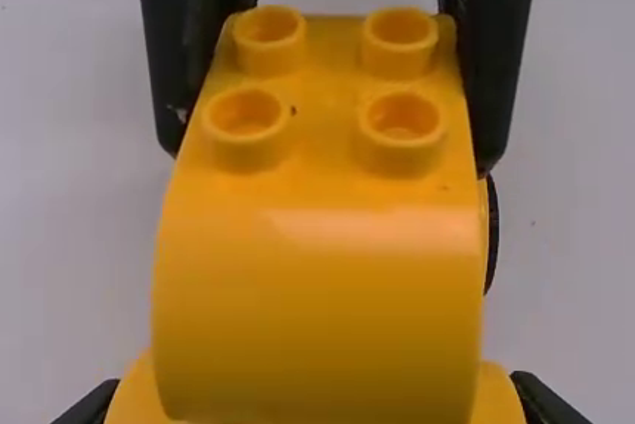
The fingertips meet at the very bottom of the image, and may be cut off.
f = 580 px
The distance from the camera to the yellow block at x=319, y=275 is 6 cm.
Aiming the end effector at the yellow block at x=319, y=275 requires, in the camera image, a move up.
